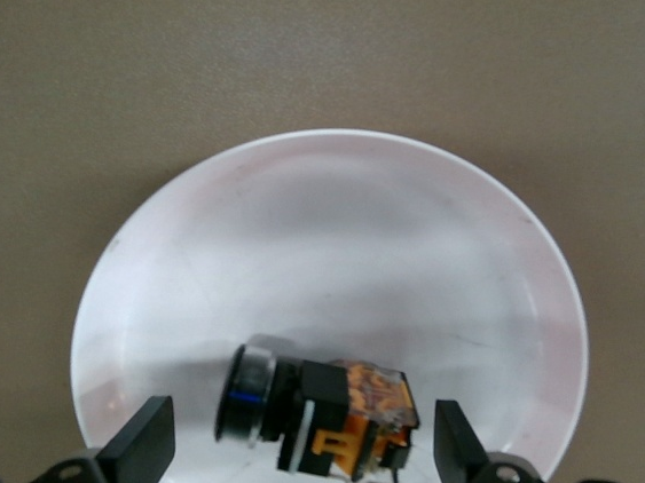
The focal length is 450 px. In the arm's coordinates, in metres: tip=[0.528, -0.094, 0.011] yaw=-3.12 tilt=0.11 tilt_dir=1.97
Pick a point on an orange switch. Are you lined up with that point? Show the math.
Orange switch: at (323, 419)
Going straight down, the gripper lands at: (308, 410)
Gap right in the image: about 0.006 m
Gap up in the image: about 0.010 m (measured parallel to the ground, though from here the point appears below the landing spot)
Image right, in the arm's axes = (cos(yaw), sin(yaw)) = (cos(-3.12), sin(-3.12)) = (-1.000, -0.022)
Image up, in the arm's axes = (-sin(yaw), cos(yaw)) = (0.022, -1.000)
Move = gap right * image right + gap up * image up = 0.006 * (-1.000, -0.022) + 0.010 * (0.022, -1.000) = (-0.006, -0.010) m
Target = tip + move = (0.528, -0.094) + (-0.006, -0.010) = (0.522, -0.104) m
Distance to move = sqrt((-0.006)^2 + (-0.010)^2) = 0.012 m
Lined up (within 0.02 m)? 0.012 < 0.02, so yes
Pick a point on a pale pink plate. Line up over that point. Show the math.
Pale pink plate: at (345, 247)
Going straight down, the gripper lands at: (308, 410)
Gap right in the image: about 0.015 m
Gap up in the image: about 0.059 m
Image right, in the arm's axes = (cos(yaw), sin(yaw)) = (cos(-3.12), sin(-3.12)) = (-1.000, -0.022)
Image up, in the arm's axes = (-sin(yaw), cos(yaw)) = (0.022, -1.000)
Move = gap right * image right + gap up * image up = 0.015 * (-1.000, -0.022) + 0.059 * (0.022, -1.000) = (-0.014, -0.059) m
Target = tip + move = (0.528, -0.094) + (-0.014, -0.059) = (0.514, -0.153) m
Distance to move = sqrt((-0.014)^2 + (-0.059)^2) = 0.061 m
Already lined up (within 0.02 m)? 0.061 >= 0.02, so no
